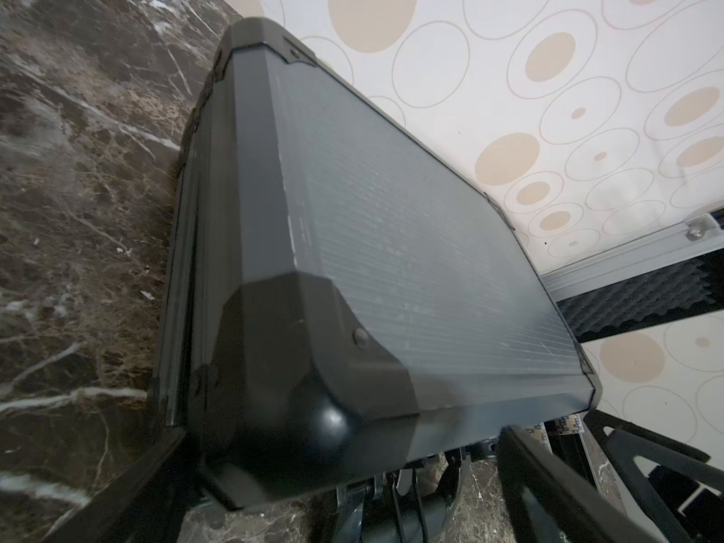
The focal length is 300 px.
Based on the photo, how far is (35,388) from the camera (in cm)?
12.1

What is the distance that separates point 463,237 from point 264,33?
6.51 inches

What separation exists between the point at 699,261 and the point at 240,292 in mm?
450

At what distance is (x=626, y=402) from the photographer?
2.248 ft

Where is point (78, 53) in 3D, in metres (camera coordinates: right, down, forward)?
(-0.184, -0.132, 0.186)

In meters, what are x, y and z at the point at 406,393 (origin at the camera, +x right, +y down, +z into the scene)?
(0.013, 0.035, 0.092)

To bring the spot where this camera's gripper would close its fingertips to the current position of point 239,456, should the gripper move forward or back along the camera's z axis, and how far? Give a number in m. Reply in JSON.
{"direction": "back", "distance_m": 0.028}

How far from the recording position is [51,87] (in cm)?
16.8

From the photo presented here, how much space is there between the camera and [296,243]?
9.2 centimetres

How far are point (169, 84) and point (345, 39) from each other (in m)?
0.252

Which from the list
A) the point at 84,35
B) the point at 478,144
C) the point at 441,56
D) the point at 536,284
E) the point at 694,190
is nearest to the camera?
the point at 84,35

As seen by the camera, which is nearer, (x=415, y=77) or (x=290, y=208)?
(x=290, y=208)

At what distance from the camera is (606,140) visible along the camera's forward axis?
0.534 metres

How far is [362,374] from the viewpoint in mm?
82

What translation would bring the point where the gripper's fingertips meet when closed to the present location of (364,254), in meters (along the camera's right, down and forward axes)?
(0.006, -0.057, 0.026)

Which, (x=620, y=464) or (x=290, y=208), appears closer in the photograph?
(x=290, y=208)

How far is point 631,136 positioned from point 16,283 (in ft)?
2.468

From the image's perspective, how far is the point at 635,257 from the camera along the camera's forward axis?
0.318 metres

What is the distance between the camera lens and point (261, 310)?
0.256 feet

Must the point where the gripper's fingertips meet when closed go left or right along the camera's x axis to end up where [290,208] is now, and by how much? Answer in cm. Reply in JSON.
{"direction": "left", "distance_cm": 1.8}

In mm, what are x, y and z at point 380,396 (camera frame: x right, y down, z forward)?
(5, 32, 83)

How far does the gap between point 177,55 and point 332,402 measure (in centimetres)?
29.8

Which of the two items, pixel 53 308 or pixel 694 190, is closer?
pixel 53 308

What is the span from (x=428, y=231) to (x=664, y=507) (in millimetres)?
209

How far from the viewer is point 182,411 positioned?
96mm

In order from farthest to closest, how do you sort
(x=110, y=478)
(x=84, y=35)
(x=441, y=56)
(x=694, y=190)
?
(x=694, y=190) → (x=441, y=56) → (x=84, y=35) → (x=110, y=478)

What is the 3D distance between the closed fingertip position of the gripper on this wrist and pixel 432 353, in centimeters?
4.5
